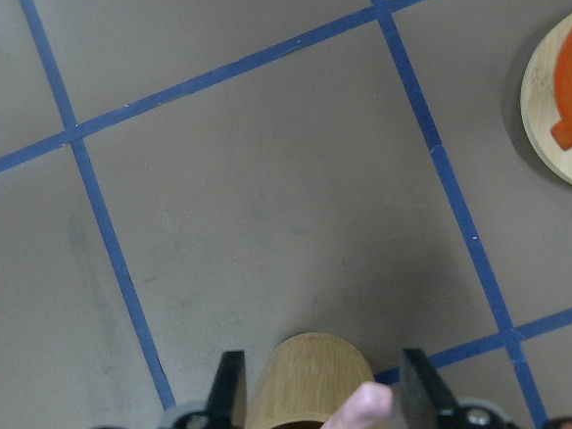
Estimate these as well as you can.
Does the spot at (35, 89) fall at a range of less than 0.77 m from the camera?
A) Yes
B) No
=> A
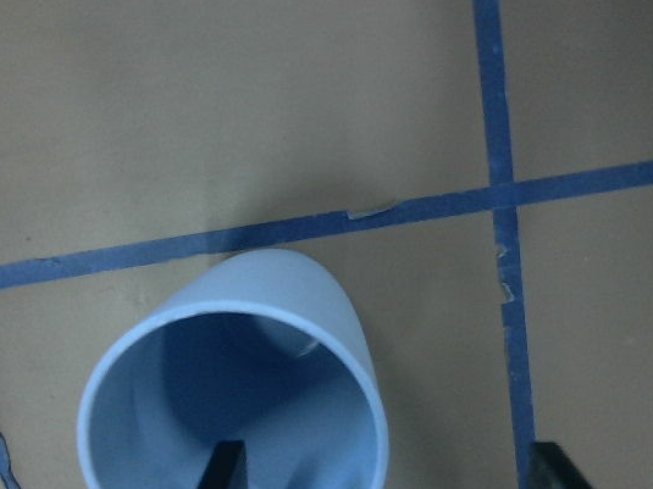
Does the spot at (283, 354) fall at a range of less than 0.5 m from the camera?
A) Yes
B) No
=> A
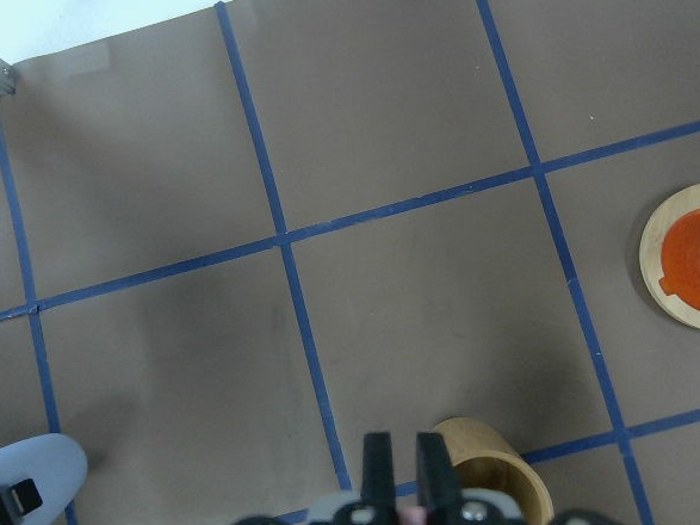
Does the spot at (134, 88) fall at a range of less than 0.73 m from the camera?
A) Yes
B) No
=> A
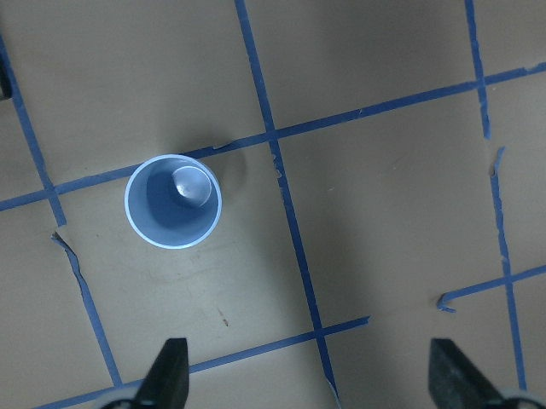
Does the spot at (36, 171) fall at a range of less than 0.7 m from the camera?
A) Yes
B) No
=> A
